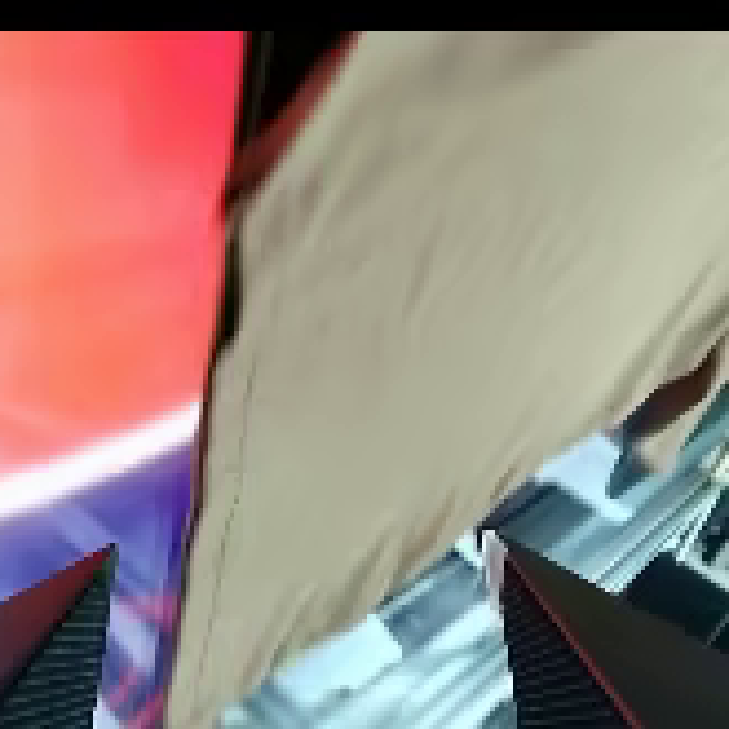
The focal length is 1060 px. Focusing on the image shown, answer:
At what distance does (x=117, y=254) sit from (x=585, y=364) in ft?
1.074

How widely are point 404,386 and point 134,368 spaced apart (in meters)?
0.141

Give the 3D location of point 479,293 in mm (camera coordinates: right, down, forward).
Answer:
(41, -25, 381)

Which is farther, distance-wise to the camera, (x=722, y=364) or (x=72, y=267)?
(x=722, y=364)

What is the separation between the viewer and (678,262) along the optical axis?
53.2 cm

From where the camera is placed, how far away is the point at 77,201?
0.211m

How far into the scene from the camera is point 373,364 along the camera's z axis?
34.9 cm

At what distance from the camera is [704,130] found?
0.461m

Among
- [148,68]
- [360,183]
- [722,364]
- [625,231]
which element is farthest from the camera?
[722,364]

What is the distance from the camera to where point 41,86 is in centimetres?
19.0

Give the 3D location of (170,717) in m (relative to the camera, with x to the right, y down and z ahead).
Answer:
(-0.071, 0.130, 0.381)

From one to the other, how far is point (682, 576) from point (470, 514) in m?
0.395

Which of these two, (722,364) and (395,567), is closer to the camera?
(395,567)

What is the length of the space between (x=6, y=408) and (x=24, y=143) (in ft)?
0.204

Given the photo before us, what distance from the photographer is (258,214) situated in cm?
25.9

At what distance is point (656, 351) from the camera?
583mm

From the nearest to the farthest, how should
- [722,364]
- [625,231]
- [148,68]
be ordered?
[148,68] < [625,231] < [722,364]

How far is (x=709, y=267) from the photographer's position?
575mm

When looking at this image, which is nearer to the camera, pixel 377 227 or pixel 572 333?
pixel 377 227

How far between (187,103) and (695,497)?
2.650 ft

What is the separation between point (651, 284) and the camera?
521 mm

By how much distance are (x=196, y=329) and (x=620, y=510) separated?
21.78 inches

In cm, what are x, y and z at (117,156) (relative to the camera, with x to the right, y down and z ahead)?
(-5.0, -4.2, 21.3)
